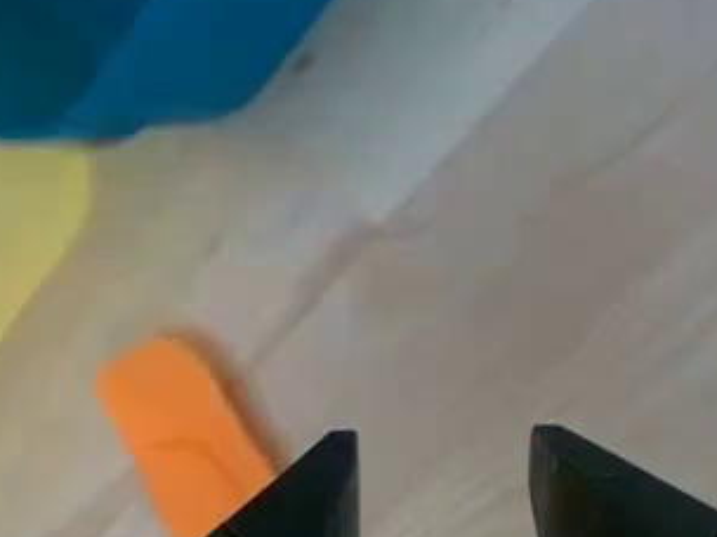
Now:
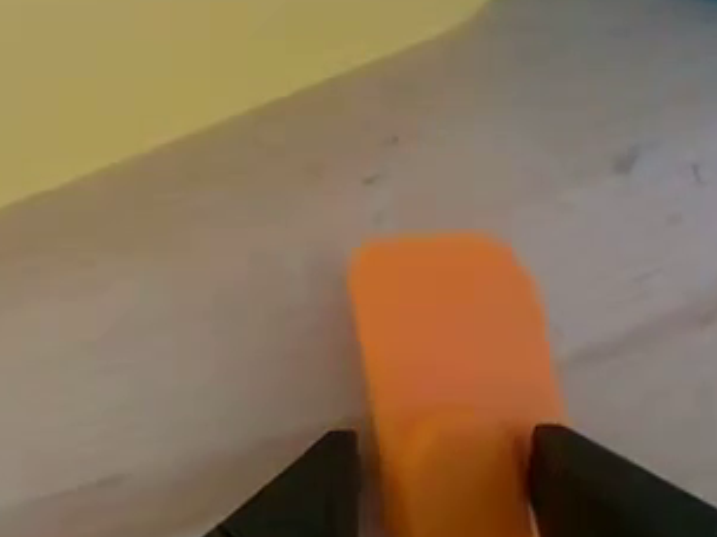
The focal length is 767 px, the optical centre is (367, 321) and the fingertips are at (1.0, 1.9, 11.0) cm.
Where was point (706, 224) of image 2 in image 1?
[274, 262]
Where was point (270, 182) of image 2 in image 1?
[48, 346]
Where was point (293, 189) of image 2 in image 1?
[60, 345]
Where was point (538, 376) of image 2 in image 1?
[213, 409]
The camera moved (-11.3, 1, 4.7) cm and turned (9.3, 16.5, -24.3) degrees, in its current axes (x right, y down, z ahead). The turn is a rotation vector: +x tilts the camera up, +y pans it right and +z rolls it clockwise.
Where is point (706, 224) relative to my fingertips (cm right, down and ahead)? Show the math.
Same point in image 1: (274, 262)
Lens distortion: small
With the camera's turn undone = (274, 262) rotated by (-9.3, -16.5, 24.3) degrees = (51, 300)
Parallax in x = 51 - 706 = -655 px
Pixels from centre = 51 - 367 = -316 px
Depth = (focal length × move right - pixels from centre × move ahead) / parallax = (767 × (-11.3) - (-316) × 4.7) / (-655) = (-8667.1 - (-1485.2)) / (-655) = -7181.9 / (-655) = 11.0 cm
Right of the camera = (x - centre x) × depth / focal length = (706 - 367) × 11.0 / 767 = 4.9 cm
Down from the camera = (y - centre y) × depth / focal length = (224 - 321) × 11.0 / 767 = -1.4 cm
From the fingertips = (right, down, depth) - fingertips = (4.9, -1.4, 11.0) - (1.0, 1.9, 11.0) = (3.9, -3.3, 0.0) cm
Between the fingers? no
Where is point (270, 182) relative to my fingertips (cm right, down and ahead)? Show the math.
Same point in image 1: (48, 346)
Lens distortion: small
With the camera's turn undone = (48, 346) rotated by (-9.3, -16.5, 24.3) degrees = (-257, 272)
Parallax in x = -257 - 270 = -527 px
Pixels from centre = -257 - 367 = -624 px
Depth = (focal length × move right - pixels from centre × move ahead) / parallax = (767 × (-11.3) - (-624) × 4.7) / (-527) = (-8667.1 - (-2932.8)) / (-527) = -5734.3 / (-527) = 10.9 cm
Right of the camera = (x - centre x) × depth / focal length = (270 - 367) × 10.9 / 767 = -1.4 cm
Down from the camera = (y - centre y) × depth / focal length = (182 - 321) × 10.9 / 767 = -2.0 cm
From the fingertips = (right, down, depth) - fingertips = (-1.4, -2.0, 10.9) - (1.0, 1.9, 11.0) = (-2.4, -3.9, -0.1) cm
Between the fingers? no
